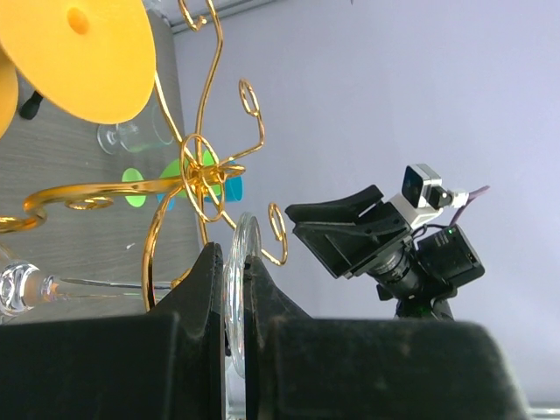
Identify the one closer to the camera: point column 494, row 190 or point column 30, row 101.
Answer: point column 30, row 101
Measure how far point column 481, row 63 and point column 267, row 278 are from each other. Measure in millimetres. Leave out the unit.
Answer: 919
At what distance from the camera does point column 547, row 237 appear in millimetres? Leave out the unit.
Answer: 818
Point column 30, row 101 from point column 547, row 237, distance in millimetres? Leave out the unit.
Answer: 960
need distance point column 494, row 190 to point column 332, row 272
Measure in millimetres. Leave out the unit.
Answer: 570
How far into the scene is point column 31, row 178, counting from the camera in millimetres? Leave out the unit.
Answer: 470
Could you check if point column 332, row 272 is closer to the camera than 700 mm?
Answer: yes
